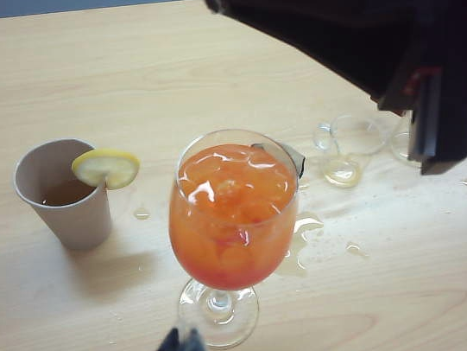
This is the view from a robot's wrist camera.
**Question:** Is the cup neither left of the centre nor in the exact middle of the photo?
**Answer:** No

**Question:** Is the claim 'the cup is not on the left side of the photo' correct?
**Answer:** No

